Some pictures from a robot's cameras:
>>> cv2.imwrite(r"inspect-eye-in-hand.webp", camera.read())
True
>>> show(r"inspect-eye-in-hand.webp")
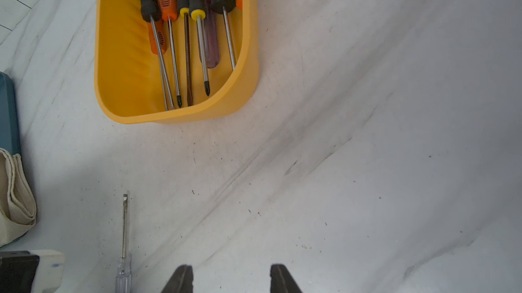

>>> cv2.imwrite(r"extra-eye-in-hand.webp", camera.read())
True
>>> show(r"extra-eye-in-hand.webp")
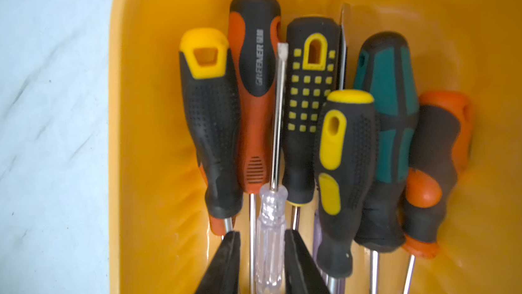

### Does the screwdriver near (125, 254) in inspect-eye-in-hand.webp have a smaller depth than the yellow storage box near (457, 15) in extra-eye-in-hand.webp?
no

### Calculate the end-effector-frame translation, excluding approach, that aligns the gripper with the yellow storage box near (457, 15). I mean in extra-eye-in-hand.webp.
right: 90 mm / up: 86 mm

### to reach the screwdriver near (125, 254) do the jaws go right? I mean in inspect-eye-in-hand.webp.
no

